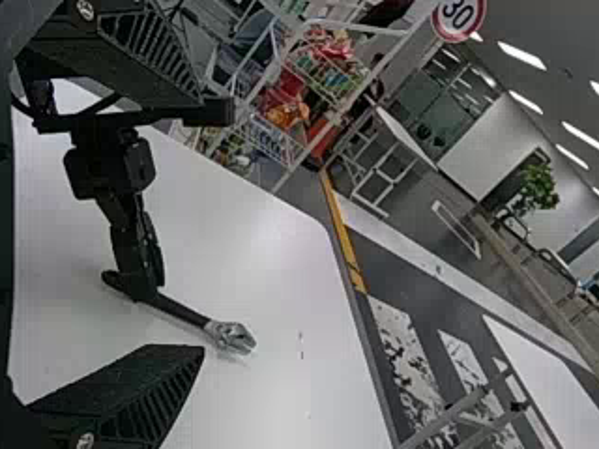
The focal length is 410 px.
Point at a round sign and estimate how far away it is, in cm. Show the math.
Pixel: (463, 23)
Opposite edges: (431, 21), (482, 21)
Span in the image = 482 - 431 = 51 px
Physical span ≈ 39.5 cm
Distance = focal length · physical span / span in the image = 410 · 39.5 / 51 = 317.5 cm
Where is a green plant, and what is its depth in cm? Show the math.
Pixel: (540, 199)
Opposite edges: (527, 168), (536, 208)
Span in the image = √((536 - 527)² + (208 - 168)²) = 41 px
Physical span ≈ 71.0 cm
Distance = focal length · physical span / span in the image = 410 · 71.0 / 41 = 710.0 cm
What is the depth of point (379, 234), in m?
3.59
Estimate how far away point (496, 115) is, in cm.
665.5
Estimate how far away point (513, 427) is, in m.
2.65
